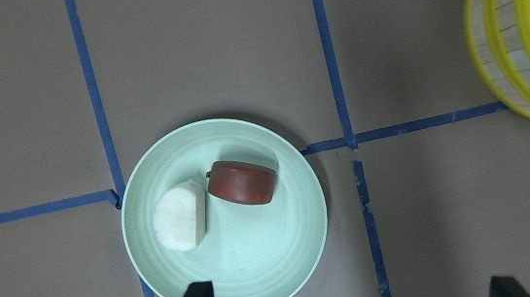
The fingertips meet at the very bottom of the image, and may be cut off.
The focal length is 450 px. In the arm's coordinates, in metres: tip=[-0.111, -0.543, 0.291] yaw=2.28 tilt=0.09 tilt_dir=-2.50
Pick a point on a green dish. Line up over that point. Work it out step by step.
Green dish: at (260, 250)
Spot straight below the gripper: (326, 178)
Offset right in the picture ~ -0.070 m
Offset up in the picture ~ -0.073 m
Picture right, in the arm's axes = (cos(yaw), sin(yaw)) = (cos(2.28), sin(2.28)) = (-0.651, 0.759)
Picture up, in the arm's axes = (-sin(yaw), cos(yaw)) = (-0.759, -0.651)
Move = offset right * picture right + offset up * picture up = -0.070 * (-0.651, 0.759) + (-0.073) * (-0.759, -0.651) = (0.101, -0.006) m
Target = tip + move = (-0.111, -0.543) + (0.101, -0.006) = (-0.010, -0.549) m
Length of the move = sqrt(0.101**2 + (-0.006)**2) = 0.101 m
Lined up to begin with (within 0.02 m)? 0.101 >= 0.02, so no
